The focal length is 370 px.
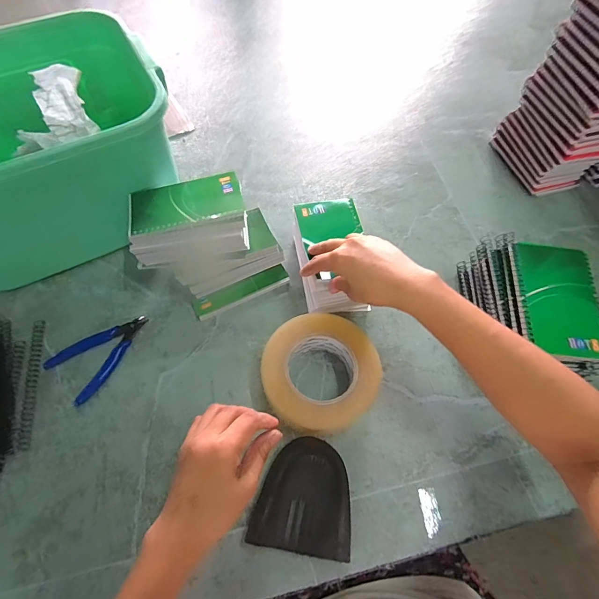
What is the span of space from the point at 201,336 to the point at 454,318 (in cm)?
30.8

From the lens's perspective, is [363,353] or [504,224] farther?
[504,224]

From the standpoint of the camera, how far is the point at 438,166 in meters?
0.636

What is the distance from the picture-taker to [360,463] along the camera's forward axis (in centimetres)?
42.3

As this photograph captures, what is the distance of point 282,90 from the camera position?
725 millimetres

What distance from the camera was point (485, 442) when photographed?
1.433 ft

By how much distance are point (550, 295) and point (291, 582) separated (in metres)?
0.396

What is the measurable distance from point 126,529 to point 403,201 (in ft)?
1.856

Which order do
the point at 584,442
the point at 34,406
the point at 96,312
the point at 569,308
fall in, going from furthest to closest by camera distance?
the point at 96,312, the point at 34,406, the point at 569,308, the point at 584,442

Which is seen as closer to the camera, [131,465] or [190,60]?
[131,465]

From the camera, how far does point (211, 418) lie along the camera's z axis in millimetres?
338

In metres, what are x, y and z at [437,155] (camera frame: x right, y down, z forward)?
(0.240, -0.250, 0.650)

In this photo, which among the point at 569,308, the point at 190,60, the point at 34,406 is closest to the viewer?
the point at 569,308

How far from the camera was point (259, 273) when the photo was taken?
51.4 cm

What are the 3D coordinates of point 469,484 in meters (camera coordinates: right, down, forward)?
(0.190, 0.206, 0.419)

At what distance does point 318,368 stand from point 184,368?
0.552ft

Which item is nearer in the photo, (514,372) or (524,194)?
(514,372)

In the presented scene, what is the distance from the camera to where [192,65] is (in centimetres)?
75.7

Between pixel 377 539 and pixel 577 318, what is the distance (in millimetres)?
310

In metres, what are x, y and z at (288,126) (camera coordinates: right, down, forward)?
(-0.021, -0.313, 0.677)

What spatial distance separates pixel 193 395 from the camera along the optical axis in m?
0.454

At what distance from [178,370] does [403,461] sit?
28.8 cm

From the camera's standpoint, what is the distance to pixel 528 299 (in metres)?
0.396
